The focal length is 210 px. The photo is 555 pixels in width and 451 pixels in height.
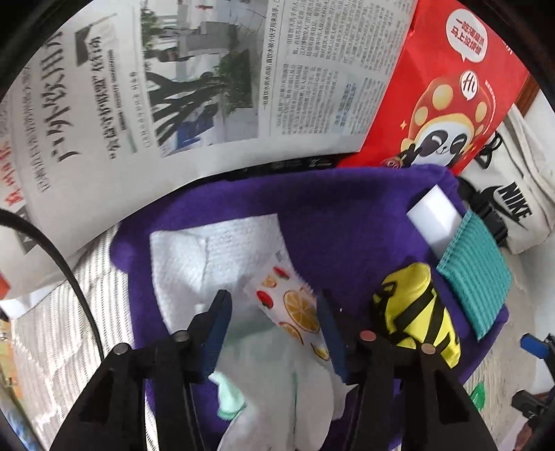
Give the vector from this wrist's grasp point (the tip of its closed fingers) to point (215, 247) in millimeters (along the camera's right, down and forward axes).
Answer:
(-40, -30, 10)

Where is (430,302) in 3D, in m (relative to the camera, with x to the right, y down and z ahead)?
(0.122, 0.048, 0.128)

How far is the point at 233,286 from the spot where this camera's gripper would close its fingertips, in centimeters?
2.7

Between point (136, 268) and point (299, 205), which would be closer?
point (136, 268)

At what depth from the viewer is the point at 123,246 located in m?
0.111

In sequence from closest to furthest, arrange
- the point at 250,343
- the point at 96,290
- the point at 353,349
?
the point at 353,349
the point at 250,343
the point at 96,290

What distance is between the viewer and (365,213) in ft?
0.598

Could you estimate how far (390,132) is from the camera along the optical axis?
0.147m

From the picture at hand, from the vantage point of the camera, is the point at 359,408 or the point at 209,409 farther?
the point at 209,409

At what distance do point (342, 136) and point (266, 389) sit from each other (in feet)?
0.554

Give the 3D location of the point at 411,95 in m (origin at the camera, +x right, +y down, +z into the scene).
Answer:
(0.108, -0.114, 0.113)

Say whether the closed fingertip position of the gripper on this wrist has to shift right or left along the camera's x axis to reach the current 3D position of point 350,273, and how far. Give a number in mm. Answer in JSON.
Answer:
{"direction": "right", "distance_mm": 59}

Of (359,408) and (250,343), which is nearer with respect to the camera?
(359,408)

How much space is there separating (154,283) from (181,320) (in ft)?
0.092

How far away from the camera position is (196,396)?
101mm

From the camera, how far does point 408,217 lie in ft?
0.624

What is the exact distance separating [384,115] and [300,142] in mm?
77

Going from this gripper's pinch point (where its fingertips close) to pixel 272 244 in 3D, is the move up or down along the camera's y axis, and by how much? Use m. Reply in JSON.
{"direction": "up", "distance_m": 0.032}

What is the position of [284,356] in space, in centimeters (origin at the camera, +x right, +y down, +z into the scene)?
(0.5, 5.8, 9.6)

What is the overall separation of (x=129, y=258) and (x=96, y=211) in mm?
37

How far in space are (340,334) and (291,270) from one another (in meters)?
0.073

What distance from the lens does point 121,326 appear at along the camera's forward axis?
0.397 ft

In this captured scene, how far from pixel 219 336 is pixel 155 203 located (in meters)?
0.092

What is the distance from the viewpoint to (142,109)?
0.078 m

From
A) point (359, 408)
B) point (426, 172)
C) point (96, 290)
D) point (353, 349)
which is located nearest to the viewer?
point (359, 408)

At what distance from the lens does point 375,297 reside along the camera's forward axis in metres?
0.134

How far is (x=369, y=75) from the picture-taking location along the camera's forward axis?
98 mm
